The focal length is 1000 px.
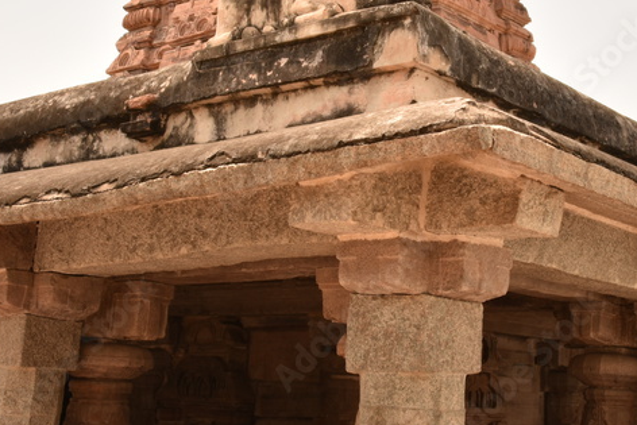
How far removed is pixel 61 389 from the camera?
18.0 ft

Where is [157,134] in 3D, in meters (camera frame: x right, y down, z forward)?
(-0.80, -0.39, 5.10)

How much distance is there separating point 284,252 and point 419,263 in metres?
0.90

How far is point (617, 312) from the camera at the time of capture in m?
5.55

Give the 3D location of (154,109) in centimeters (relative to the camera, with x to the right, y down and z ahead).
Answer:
(-82, -52, 511)

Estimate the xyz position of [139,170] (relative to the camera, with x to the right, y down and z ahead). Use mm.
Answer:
(-671, -162, 3881)

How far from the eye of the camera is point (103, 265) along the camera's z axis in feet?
16.0

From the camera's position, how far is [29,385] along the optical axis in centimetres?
528

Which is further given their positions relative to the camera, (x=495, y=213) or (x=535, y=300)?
(x=535, y=300)

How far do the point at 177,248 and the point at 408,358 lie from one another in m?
1.31

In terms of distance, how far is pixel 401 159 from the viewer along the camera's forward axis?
2966 millimetres

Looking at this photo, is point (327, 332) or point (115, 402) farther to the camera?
point (327, 332)

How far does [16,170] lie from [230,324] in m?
2.35

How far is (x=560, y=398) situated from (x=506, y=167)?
4.81 metres

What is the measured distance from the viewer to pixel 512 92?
14.2ft

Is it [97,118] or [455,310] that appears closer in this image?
[455,310]

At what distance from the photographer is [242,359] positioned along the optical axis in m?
7.79

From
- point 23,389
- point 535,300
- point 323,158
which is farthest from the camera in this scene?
point 535,300

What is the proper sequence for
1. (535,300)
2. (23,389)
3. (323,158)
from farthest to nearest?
(535,300)
(23,389)
(323,158)

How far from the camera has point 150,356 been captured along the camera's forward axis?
5.99 m

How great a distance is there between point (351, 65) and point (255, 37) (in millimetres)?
718

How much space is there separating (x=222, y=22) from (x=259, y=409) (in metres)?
3.65

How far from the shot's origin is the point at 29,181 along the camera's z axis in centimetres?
455
